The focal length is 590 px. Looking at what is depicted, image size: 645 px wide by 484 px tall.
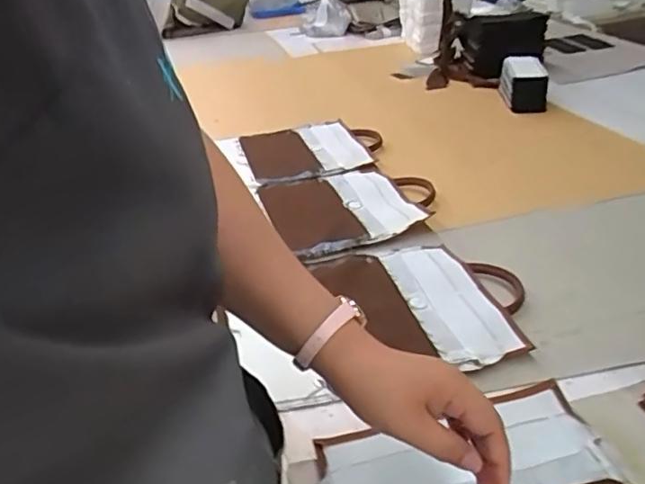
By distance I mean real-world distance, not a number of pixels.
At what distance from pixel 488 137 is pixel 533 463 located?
1096 mm

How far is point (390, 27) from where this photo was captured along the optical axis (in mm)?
1959

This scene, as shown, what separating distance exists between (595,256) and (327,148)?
1.889ft

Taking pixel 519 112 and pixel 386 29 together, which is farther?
pixel 386 29

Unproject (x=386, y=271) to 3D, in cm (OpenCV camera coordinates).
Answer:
(8.2, 3.8, 76.0)

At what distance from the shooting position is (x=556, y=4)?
7.538ft

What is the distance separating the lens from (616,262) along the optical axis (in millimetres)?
1157

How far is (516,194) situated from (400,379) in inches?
42.64

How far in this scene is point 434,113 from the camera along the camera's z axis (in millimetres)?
1664

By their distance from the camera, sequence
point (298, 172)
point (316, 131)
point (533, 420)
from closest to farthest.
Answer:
point (533, 420)
point (298, 172)
point (316, 131)

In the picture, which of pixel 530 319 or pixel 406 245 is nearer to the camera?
pixel 530 319

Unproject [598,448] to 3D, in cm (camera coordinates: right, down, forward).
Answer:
(23.5, 17.6, 50.7)

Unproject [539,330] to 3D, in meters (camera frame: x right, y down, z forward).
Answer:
(0.242, 0.099, 0.665)

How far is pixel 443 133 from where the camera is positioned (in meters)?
1.618

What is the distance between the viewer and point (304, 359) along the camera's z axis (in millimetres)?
408

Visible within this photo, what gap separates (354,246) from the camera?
2.698 feet

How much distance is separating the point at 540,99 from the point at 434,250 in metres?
0.699

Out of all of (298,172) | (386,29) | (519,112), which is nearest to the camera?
(298,172)

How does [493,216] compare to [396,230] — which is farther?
[493,216]

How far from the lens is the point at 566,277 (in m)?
1.259

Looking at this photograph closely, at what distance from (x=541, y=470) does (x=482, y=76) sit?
125.5 centimetres

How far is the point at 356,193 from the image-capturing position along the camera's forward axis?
37.96 inches

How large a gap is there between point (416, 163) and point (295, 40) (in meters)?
0.675
